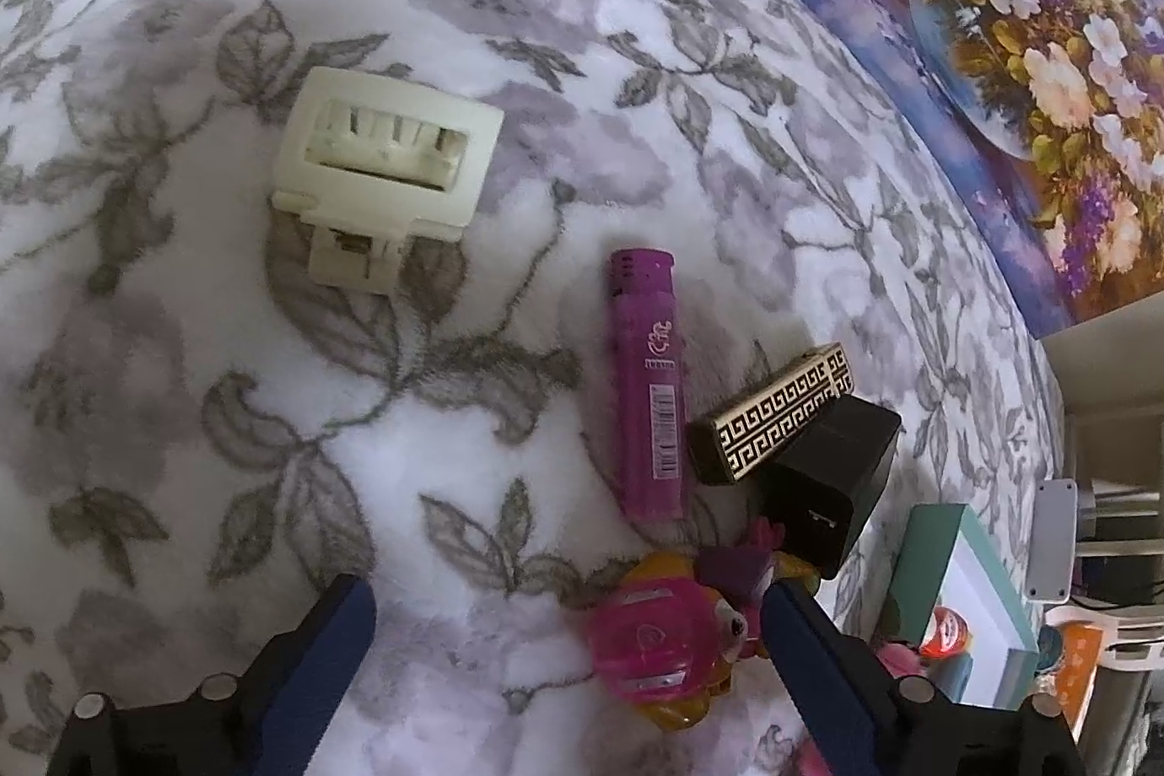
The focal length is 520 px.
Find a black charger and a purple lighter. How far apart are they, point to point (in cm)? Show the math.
Black charger: at (834, 488), depth ~ 13.4 cm
Purple lighter: at (643, 379), depth ~ 14.3 cm
Difference across the image ~ 6.4 cm
Depth difference = 14.3 - 13.4 = 0.9 cm
Straight-line distance = sqrt(difference across the image**2 + depth difference**2) = sqrt(6.4**2 + 0.9**2) = 6.5 cm
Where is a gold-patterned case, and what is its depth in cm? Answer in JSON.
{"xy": [767, 422], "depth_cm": 15.6}
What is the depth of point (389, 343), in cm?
12.4
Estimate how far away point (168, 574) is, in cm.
9.4
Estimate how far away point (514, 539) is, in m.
0.133
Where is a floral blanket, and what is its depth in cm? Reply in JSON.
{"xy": [134, 386], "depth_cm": 9.4}
